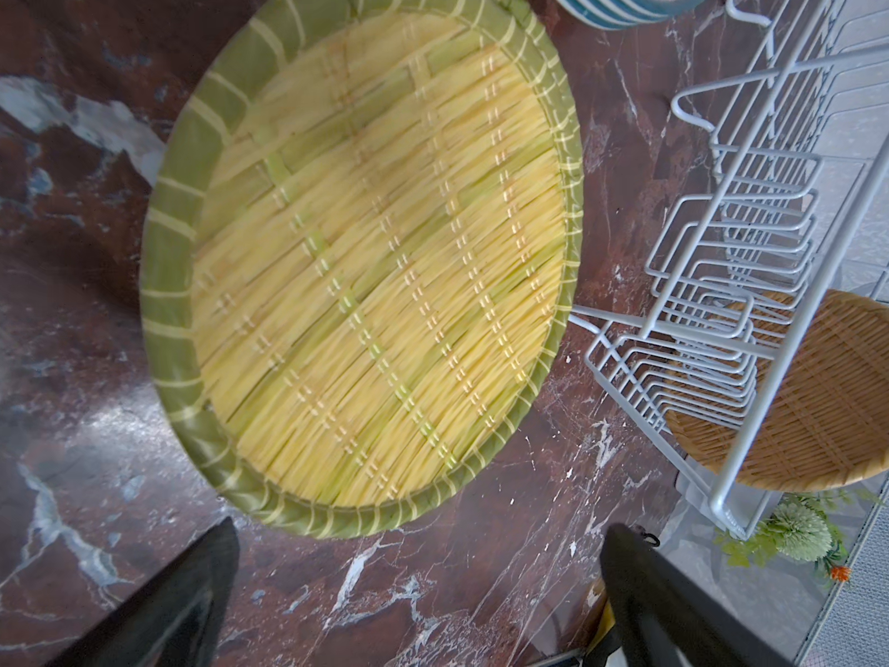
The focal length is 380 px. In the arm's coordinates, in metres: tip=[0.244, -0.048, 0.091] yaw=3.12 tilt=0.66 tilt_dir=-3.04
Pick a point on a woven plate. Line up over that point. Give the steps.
Woven plate: pixel (362, 237)
Going straight down, the gripper lands at: (328, 434)
Error right in the image ≈ 0.022 m
Error up in the image ≈ 0.061 m
Image right, in the arm's axes = (cos(yaw), sin(yaw)) = (cos(3.12), sin(3.12)) = (-1.000, 0.022)
Image up, in the arm's axes = (-sin(yaw), cos(yaw)) = (-0.022, -1.000)
Move = error right × image right + error up × image up = 0.022 × (-1.000, 0.022) + 0.061 × (-0.022, -1.000) = (-0.023, -0.061) m
New position = tip + move = (0.244, -0.048) + (-0.023, -0.061) = (0.221, -0.109) m
Distance to move = √((-0.023)² + (-0.061)²) = 0.065 m
Lined up before the move (within 0.02 m)? 0.065 ≥ 0.02, so no
